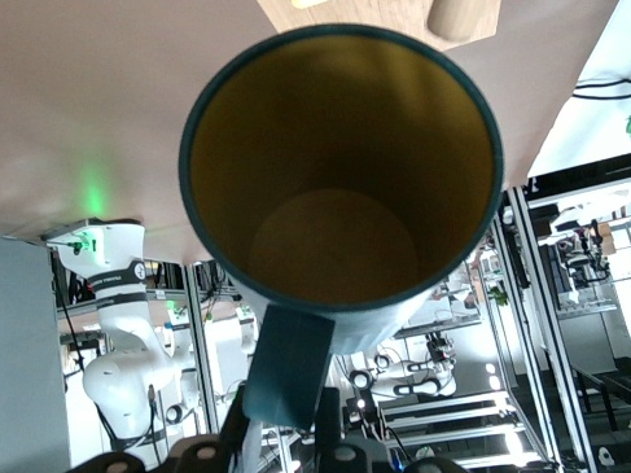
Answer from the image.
est. distance the spot at (285, 336) to the cup at (342, 166)	84 millimetres
est. distance the spot at (191, 149) to the spot at (596, 154)	1567 millimetres
est. distance the spot at (502, 126) to the spot at (113, 266)	884 millimetres
est. distance the spot at (157, 103) to the spot at (320, 30)	584 millimetres
range delta the cup at (342, 166) minus the spot at (285, 336)	67 millimetres
